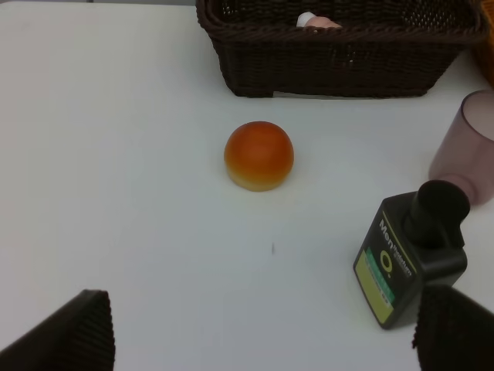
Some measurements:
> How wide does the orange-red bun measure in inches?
2.6 inches.
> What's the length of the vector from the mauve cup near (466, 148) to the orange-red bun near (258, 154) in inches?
6.9 inches.
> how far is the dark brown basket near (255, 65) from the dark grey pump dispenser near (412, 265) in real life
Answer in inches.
10.4 inches.
